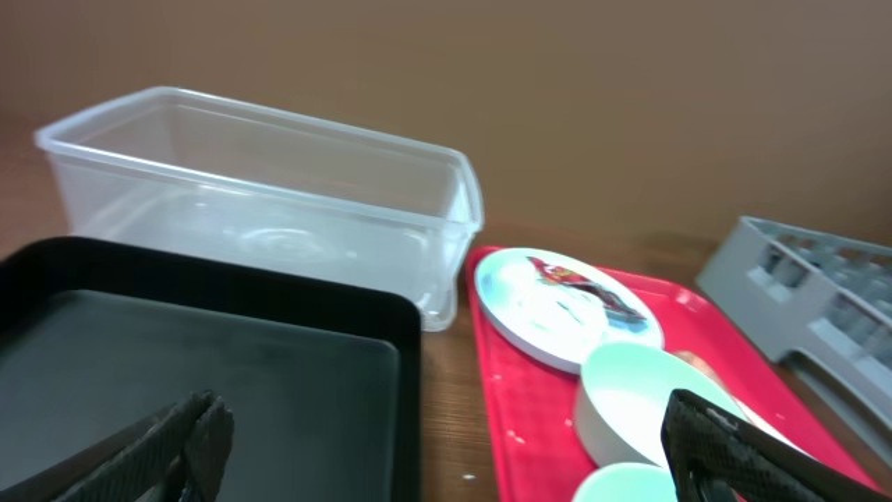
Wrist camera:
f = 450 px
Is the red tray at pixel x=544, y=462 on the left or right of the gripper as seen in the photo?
Right.
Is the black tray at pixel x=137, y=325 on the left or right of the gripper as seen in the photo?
Left.
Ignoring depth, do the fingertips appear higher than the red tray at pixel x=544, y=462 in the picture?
Yes.
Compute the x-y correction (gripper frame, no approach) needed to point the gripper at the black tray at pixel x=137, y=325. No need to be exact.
Left by 0.21 metres and down by 0.11 metres.
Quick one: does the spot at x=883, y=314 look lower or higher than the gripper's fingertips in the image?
Higher.
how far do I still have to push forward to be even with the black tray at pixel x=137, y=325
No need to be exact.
Approx. 0.18 metres.
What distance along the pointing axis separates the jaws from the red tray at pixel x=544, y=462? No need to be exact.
Approx. 0.13 metres.
